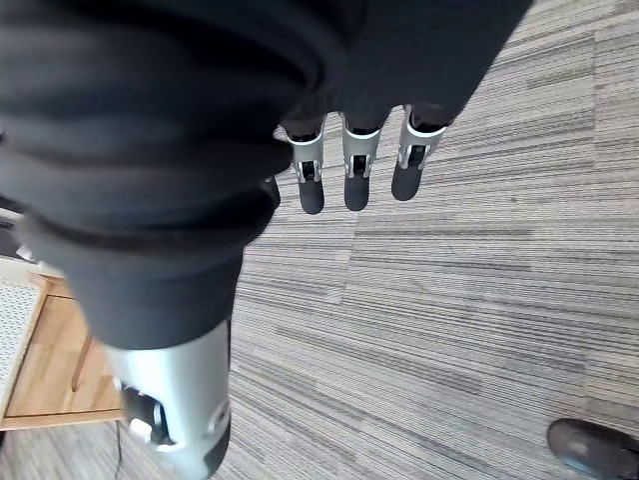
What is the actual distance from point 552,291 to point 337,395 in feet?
1.384

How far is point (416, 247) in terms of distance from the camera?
0.609m

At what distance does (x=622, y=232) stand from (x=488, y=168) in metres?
0.207

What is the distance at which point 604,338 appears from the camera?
42.0 centimetres

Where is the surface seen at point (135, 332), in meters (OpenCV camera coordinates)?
(-0.037, 0.017, 0.069)

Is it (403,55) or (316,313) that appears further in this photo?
(316,313)

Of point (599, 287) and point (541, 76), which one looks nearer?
point (599, 287)

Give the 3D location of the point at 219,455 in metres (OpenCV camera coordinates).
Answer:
(-0.026, 0.062, 0.098)

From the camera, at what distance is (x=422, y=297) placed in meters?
0.583

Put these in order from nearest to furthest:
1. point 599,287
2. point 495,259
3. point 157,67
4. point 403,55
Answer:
point 157,67 → point 403,55 → point 599,287 → point 495,259

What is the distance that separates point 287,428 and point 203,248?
2.503 ft

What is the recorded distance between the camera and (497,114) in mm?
562

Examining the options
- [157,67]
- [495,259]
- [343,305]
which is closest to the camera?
[157,67]

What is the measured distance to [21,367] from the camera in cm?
104.2

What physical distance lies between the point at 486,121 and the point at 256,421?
81.1cm

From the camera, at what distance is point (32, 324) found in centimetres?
105.0

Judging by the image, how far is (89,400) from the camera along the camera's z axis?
1.179 m

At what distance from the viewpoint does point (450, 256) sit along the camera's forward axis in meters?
0.566

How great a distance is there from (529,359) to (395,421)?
244 millimetres

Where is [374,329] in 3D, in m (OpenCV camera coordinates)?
(0.141, 0.148, 0.630)

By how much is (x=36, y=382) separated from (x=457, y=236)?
1.377m

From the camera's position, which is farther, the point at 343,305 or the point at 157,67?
the point at 343,305

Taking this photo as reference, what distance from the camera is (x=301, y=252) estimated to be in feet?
2.655
